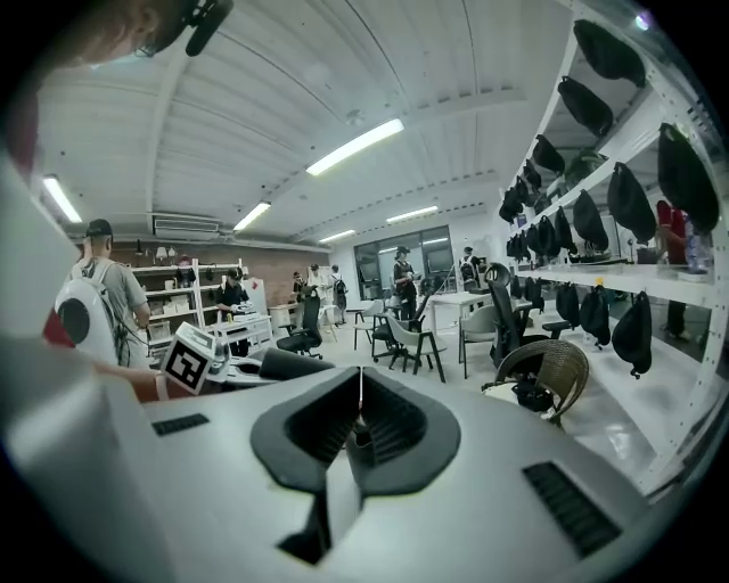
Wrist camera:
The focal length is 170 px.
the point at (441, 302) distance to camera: 211.7 cm
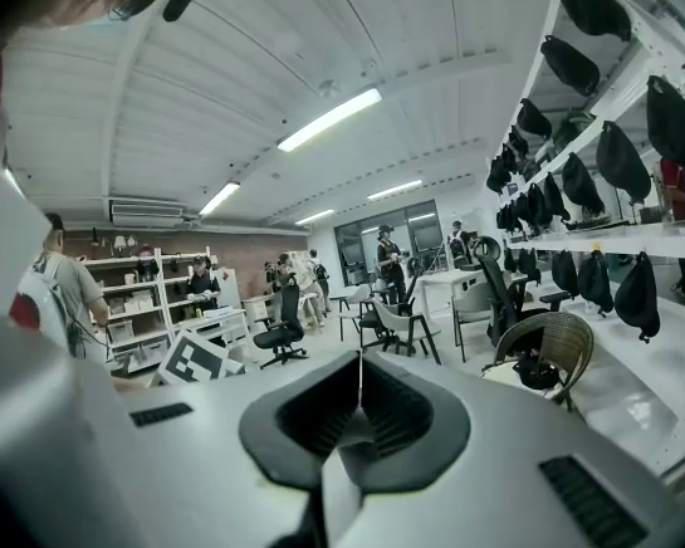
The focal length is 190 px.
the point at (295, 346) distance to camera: 299.3 cm
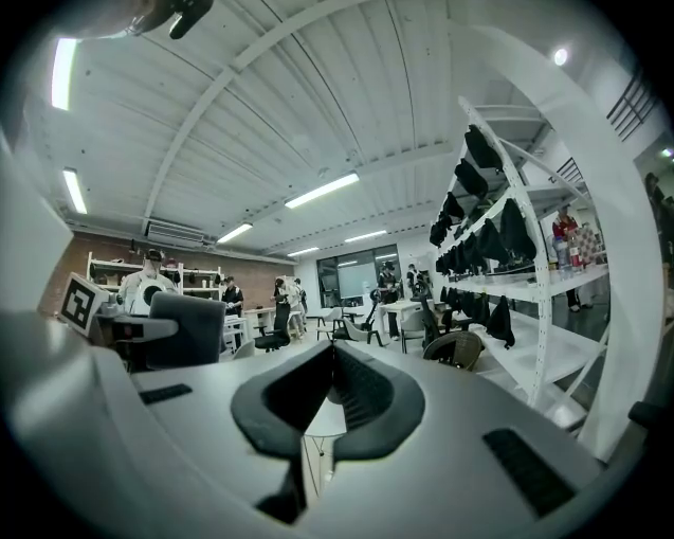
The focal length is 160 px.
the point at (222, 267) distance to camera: 402.9 cm
